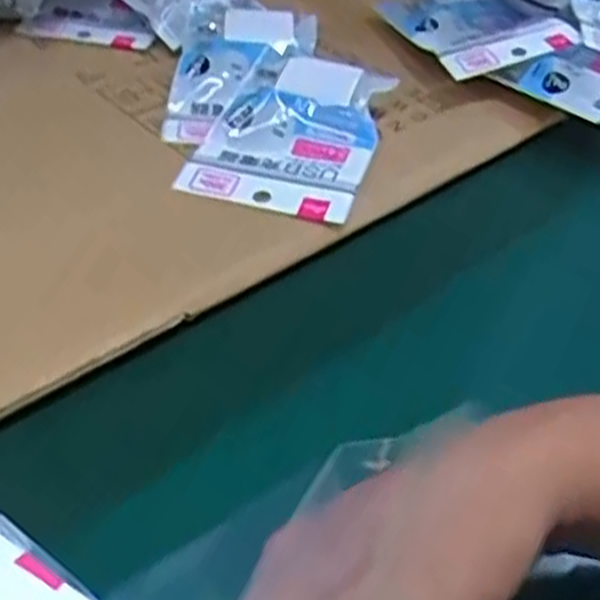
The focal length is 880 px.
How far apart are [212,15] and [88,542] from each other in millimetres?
363

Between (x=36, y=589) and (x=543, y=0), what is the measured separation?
0.52 metres

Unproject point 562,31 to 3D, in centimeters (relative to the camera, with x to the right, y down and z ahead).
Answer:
(17.3, -17.7, 57.7)

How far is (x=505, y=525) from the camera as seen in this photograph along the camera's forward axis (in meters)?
0.25

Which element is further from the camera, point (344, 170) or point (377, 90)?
point (377, 90)

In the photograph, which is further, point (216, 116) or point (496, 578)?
point (216, 116)

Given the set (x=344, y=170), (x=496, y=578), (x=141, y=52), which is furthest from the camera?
(x=141, y=52)

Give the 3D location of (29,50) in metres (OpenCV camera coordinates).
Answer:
(-0.186, -0.171, 0.597)

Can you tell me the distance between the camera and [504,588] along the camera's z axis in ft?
0.81

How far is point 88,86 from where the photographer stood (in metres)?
0.57

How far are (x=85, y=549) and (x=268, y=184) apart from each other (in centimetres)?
21.0

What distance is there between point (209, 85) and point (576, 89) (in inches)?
9.17

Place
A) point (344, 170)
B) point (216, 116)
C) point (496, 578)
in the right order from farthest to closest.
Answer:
point (216, 116) > point (344, 170) > point (496, 578)

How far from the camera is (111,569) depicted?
0.39 m

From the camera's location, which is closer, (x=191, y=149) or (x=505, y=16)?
(x=191, y=149)

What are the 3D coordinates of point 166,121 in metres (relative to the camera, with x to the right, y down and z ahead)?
(-0.081, -0.108, 0.531)

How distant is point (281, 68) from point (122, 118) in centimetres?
10.3

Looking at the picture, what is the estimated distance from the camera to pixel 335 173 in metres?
0.48

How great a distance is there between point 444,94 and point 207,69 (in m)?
0.15

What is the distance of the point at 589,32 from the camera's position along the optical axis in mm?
580

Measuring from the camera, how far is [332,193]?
18.66 inches

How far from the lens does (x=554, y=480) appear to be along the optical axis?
0.26 metres

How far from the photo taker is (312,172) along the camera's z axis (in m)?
0.49
